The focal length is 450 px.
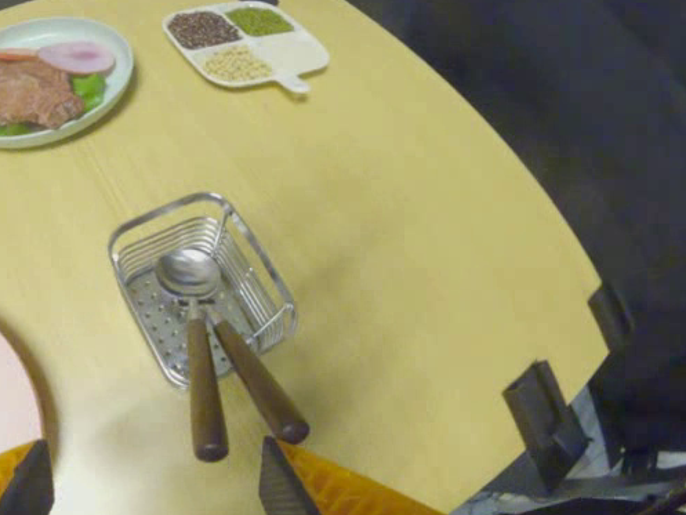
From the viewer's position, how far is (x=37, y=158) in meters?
0.320

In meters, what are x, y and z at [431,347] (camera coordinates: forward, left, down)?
(0.373, -0.079, 0.083)

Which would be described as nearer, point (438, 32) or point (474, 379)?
point (474, 379)

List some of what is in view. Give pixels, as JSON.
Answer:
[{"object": "fork", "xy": [261, 381]}, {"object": "spoon", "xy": [192, 338]}]

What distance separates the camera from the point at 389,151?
0.464 m

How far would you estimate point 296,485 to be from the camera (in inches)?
4.42

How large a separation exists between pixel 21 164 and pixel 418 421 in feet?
1.374

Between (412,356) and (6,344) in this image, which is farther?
(412,356)

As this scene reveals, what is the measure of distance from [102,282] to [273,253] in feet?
0.449

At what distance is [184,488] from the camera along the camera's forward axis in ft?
0.842

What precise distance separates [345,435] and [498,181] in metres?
0.361

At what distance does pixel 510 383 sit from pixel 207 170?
0.352 metres

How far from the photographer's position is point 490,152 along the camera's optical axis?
528mm

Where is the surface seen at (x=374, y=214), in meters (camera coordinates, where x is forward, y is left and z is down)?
(0.415, -0.031, -0.044)

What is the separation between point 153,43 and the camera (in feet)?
1.426

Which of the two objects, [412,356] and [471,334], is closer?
[412,356]

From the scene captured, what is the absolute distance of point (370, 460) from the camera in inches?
12.28

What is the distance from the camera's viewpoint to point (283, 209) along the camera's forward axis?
0.382 metres
